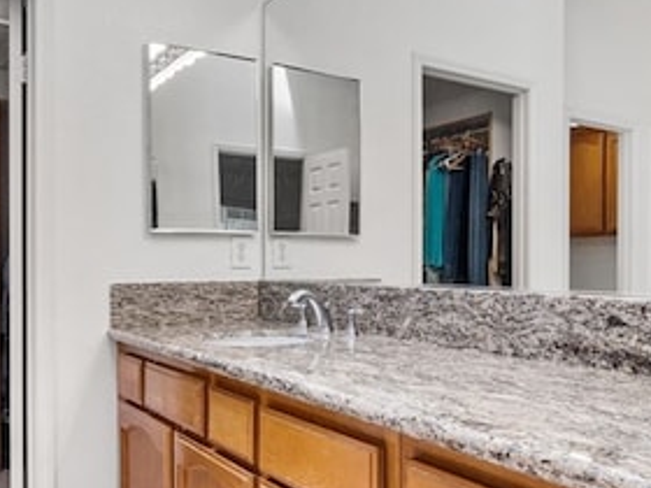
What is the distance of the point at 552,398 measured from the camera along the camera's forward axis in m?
1.03

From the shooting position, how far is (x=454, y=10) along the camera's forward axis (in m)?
1.93

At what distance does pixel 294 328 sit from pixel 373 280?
33cm

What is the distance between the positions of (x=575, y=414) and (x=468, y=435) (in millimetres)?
183

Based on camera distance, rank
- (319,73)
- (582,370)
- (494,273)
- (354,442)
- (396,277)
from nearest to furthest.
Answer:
(354,442) < (582,370) < (494,273) < (396,277) < (319,73)

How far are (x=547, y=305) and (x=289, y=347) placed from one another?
706mm

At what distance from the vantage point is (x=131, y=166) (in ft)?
7.78

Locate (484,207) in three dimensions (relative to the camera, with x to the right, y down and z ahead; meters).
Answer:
(0.43, -0.09, 1.78)

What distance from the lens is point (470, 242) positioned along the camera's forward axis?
71.0 inches

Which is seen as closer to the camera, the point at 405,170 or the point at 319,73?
the point at 405,170

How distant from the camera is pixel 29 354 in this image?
2269mm

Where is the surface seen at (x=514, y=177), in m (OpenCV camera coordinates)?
(0.48, -0.16, 1.69)

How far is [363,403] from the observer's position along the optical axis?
104 cm

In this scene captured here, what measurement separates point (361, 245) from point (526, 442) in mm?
1502

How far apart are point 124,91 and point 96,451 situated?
117 cm

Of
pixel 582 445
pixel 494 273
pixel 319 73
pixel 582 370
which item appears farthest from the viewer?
pixel 319 73

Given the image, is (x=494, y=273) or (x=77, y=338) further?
(x=77, y=338)

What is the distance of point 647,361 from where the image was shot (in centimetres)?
123

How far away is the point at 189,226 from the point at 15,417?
82 centimetres

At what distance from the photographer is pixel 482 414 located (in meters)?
0.92

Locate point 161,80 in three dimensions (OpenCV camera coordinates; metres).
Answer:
(-0.53, -0.54, 2.43)

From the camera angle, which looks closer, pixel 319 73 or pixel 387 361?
pixel 387 361

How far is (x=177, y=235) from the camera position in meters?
2.45
